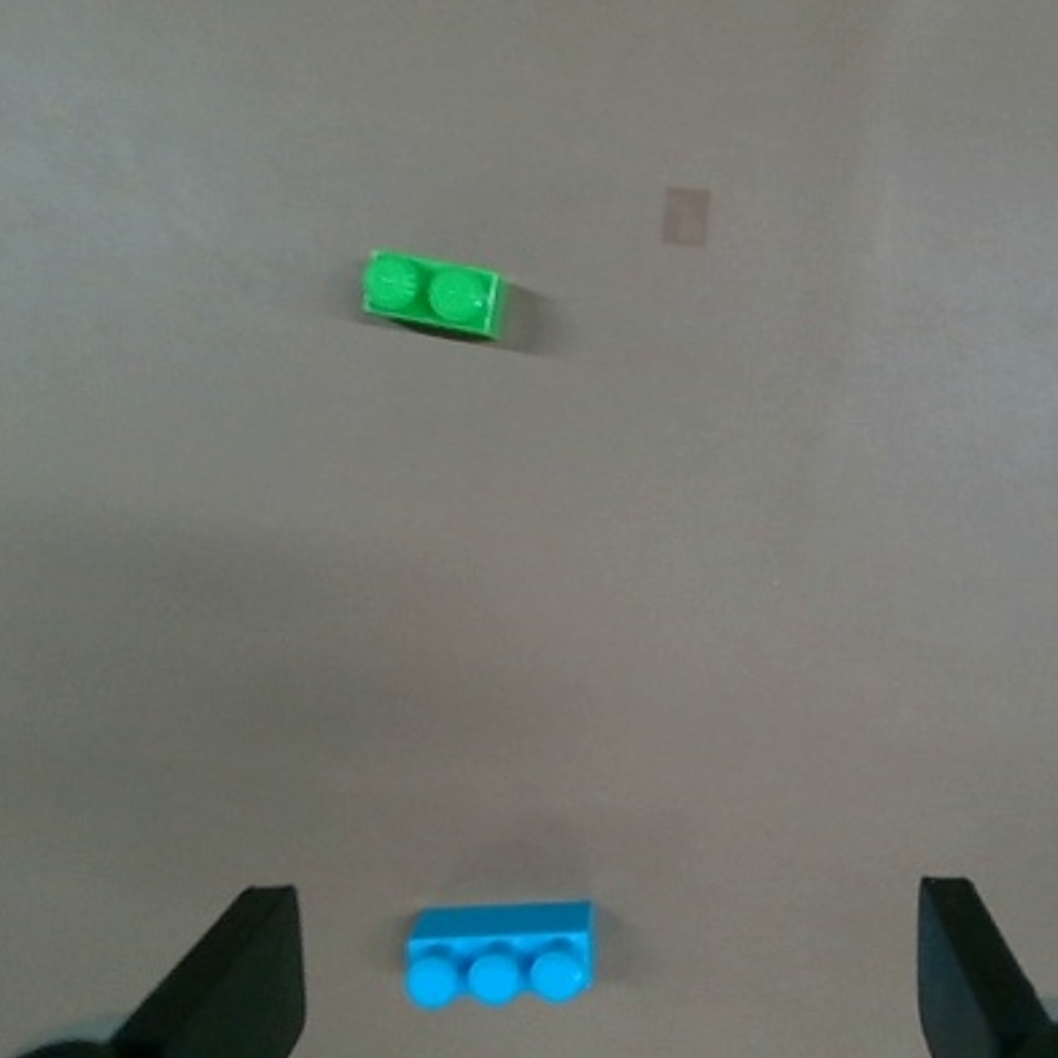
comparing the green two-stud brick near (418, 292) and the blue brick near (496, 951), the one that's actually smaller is the green two-stud brick.
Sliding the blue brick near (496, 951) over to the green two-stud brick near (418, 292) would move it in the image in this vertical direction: up.
